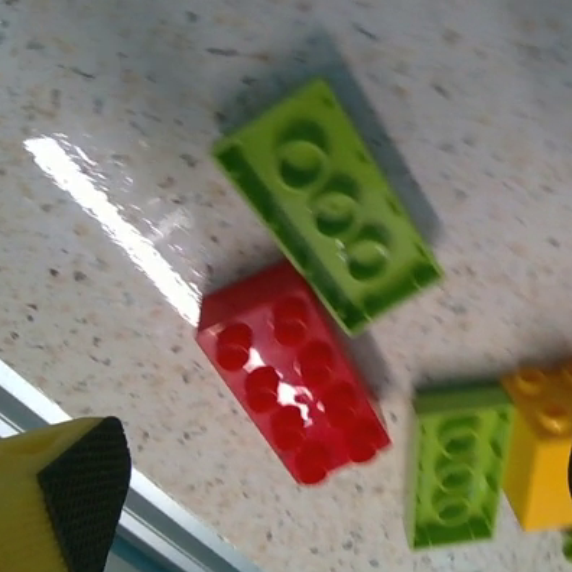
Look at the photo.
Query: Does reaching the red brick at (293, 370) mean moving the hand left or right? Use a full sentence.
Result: Relative to the gripper, the red brick at (293, 370) is on the left.
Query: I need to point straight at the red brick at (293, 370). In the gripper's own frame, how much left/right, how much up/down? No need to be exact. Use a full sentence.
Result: To line the gripper up with the red brick at (293, 370) in its own frame, it should move 1 cm left and 3 cm down.
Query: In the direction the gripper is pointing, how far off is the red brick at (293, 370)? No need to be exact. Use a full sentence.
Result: The fingertips would come level with the red brick at (293, 370) after a forward move of 5 cm.
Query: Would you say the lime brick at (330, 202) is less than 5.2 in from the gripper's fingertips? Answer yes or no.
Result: yes
